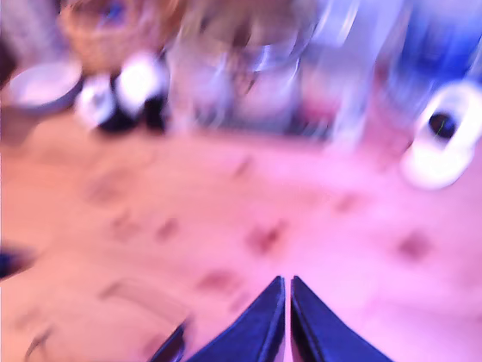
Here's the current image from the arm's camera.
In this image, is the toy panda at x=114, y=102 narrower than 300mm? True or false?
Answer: True
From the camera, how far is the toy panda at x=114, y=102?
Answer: Somewhere near 637mm.
